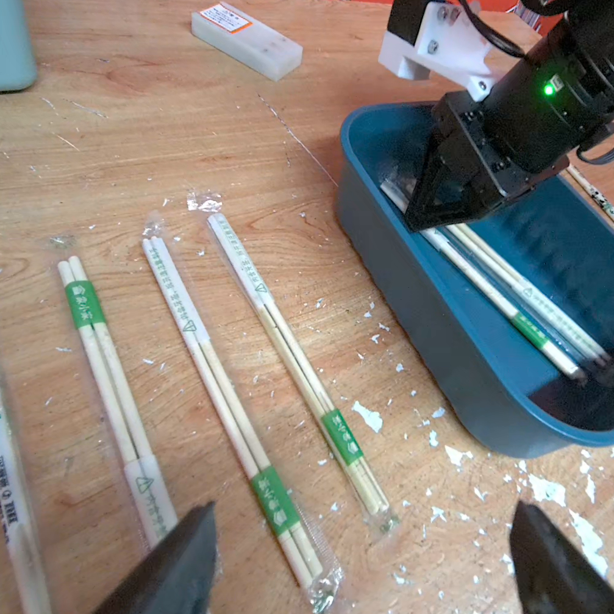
How much approach distance remains between the fingertips and the blue box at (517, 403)?
A: 11.8 cm
B: 8.1 cm
Answer:
B
Which direction, left or right, aligns the end effector with the blue box?
A: left
B: right
Answer:
B
